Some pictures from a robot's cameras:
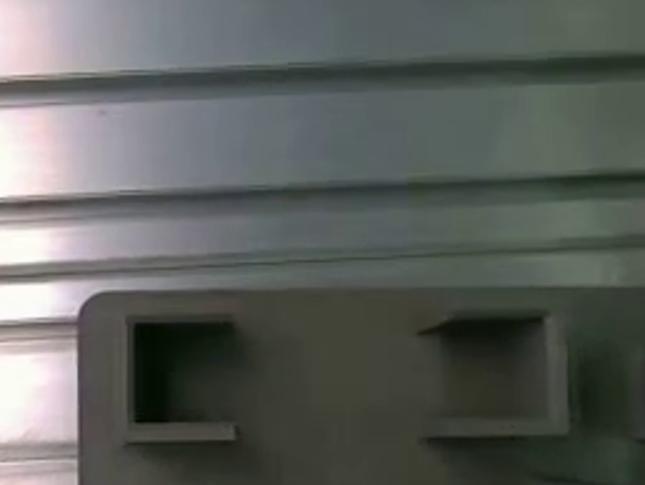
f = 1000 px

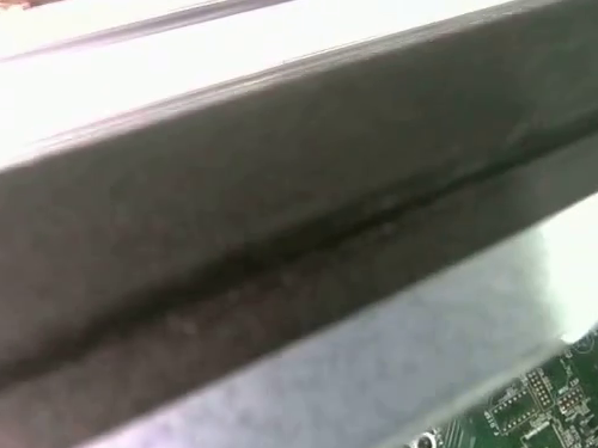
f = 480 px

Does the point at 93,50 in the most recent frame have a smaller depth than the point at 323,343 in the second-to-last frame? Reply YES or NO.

YES

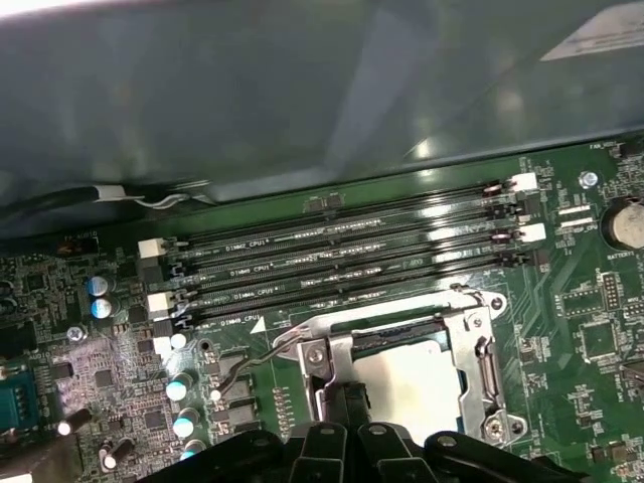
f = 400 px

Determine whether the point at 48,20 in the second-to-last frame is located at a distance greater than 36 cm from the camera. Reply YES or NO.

NO

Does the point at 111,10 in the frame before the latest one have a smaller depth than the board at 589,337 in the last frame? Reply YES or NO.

NO

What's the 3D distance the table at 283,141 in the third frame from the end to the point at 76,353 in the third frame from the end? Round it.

10 cm

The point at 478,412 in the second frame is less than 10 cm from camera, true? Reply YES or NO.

NO

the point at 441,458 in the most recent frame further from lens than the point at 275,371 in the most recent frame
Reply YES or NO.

NO

